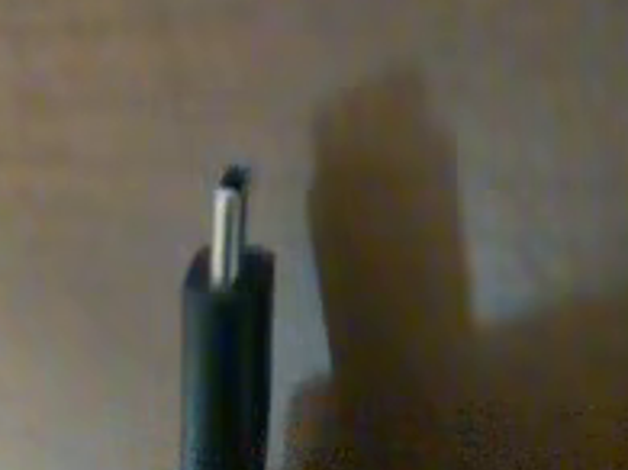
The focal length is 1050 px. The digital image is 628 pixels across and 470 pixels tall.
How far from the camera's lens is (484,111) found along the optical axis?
0.076 meters

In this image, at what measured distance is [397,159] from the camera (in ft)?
0.274

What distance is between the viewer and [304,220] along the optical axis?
3.69 inches

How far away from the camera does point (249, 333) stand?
8.3cm

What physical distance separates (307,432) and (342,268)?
20mm

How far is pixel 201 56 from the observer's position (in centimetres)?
9.7

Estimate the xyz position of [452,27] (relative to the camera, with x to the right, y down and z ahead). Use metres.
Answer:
(0.010, -0.015, 0.075)

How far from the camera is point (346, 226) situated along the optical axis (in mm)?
90

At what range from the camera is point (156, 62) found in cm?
10.2

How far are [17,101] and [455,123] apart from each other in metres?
0.065

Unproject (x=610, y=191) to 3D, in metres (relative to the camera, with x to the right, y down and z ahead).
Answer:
(0.019, -0.003, 0.070)

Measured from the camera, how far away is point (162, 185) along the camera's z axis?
106 mm

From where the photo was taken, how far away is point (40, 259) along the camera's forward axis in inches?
5.10

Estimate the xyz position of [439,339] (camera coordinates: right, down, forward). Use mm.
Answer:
(10, 8, 86)
